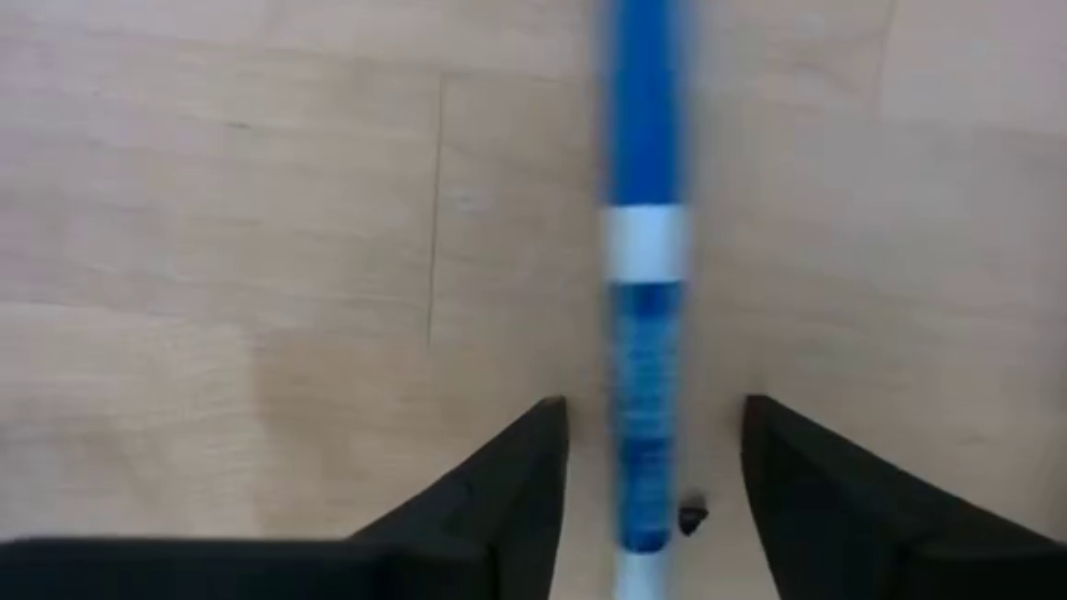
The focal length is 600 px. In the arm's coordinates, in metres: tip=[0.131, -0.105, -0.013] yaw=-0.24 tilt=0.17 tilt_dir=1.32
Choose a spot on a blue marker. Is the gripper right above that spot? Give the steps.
Blue marker: at (642, 332)
Where the gripper would land: (650, 418)
Gap right in the picture ≈ -0.002 m
Gap up in the picture ≈ 0.018 m
Picture right, in the arm's axes = (cos(yaw), sin(yaw)) = (cos(-0.24), sin(-0.24)) = (0.971, -0.238)
Picture up, in the arm's axes = (-sin(yaw), cos(yaw)) = (0.238, 0.971)
Move = gap right × picture right + gap up × picture up = -0.002 × (0.971, -0.238) + 0.018 × (0.238, 0.971) = (0.002, 0.018) m
New position = tip + move = (0.131, -0.105) + (0.002, 0.018) = (0.133, -0.087) m
Distance to move = √(0.002² + 0.018²) = 0.018 m
Lined up (within 0.02 m)? 0.018 < 0.02, so yes
